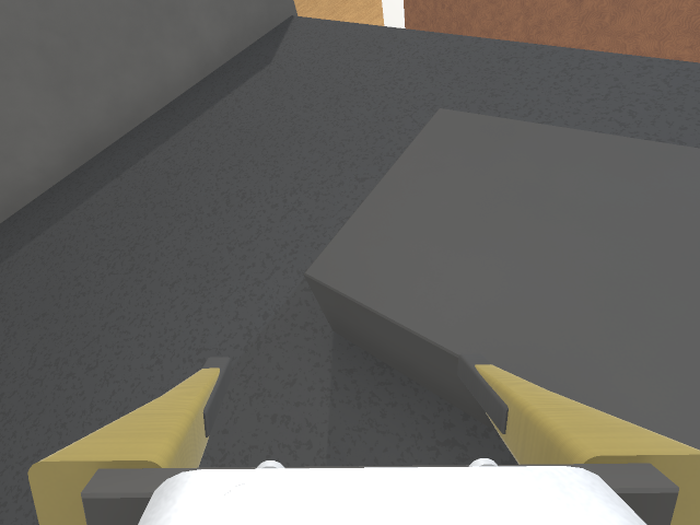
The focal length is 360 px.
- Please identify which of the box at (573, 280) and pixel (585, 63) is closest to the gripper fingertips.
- Should be the box.
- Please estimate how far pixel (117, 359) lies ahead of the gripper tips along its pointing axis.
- 13 centimeters more.
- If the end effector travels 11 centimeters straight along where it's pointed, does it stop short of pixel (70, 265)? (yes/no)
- Yes.
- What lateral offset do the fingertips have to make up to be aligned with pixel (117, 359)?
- My estimate is 15 centimeters to the left.
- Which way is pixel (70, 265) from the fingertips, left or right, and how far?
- 23 centimeters to the left, more or less.
